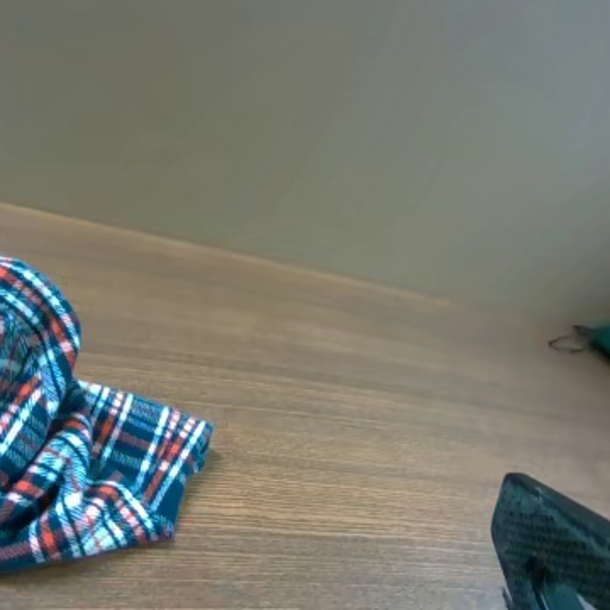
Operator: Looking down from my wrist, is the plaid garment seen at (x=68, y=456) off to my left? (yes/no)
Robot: Yes.
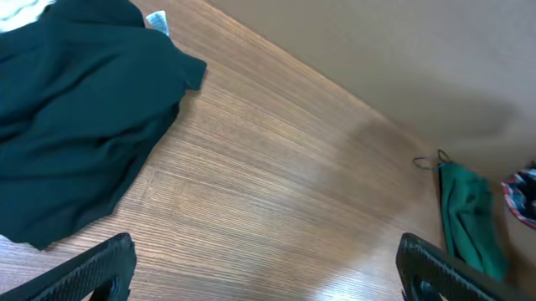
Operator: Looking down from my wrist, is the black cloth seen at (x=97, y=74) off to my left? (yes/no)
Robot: Yes.
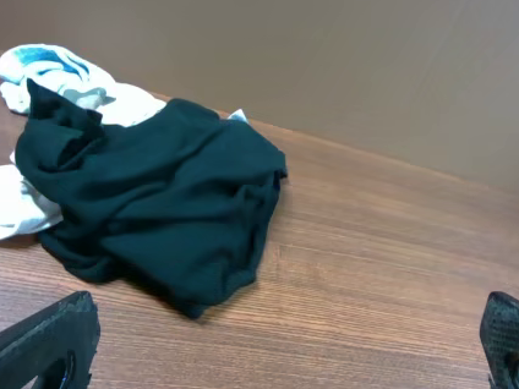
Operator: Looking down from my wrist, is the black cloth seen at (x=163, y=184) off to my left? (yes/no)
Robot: Yes.
